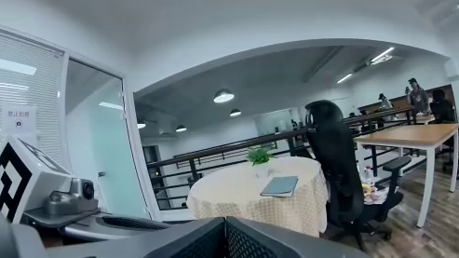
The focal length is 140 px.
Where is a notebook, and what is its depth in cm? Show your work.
Pixel: (281, 186)
Endpoints: (265, 186), (296, 186)
Size in the image = 296 − 265 = 31 px
Physical size ≈ 15.4 cm
Depth = focal length × physical size / size in the image = 140 × 15.4 / 31 = 69.5 cm
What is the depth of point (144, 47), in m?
1.843
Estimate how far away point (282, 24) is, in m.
1.471
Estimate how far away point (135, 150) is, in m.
1.753
